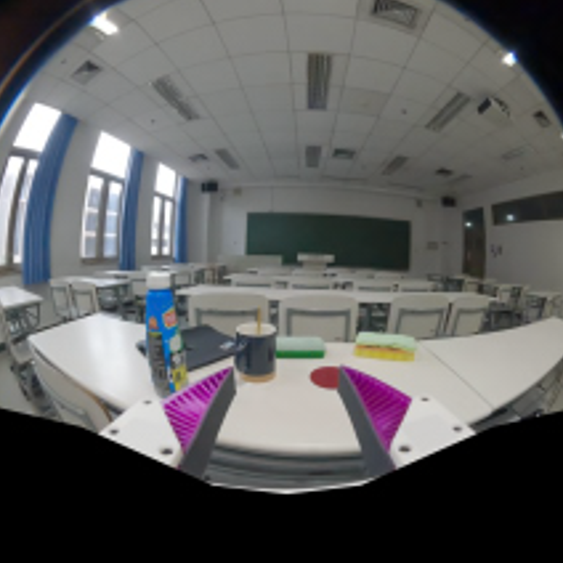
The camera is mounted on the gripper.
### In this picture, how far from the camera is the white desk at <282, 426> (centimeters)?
About 28.7 centimeters.

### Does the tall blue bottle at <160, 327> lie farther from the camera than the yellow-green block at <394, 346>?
No.

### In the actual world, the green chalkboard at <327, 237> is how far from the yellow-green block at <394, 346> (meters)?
My estimate is 5.612 meters.

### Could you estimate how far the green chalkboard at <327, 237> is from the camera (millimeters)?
Roughly 5875 millimeters.

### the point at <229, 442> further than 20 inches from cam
No.

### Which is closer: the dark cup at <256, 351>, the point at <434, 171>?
Going with the dark cup at <256, 351>.

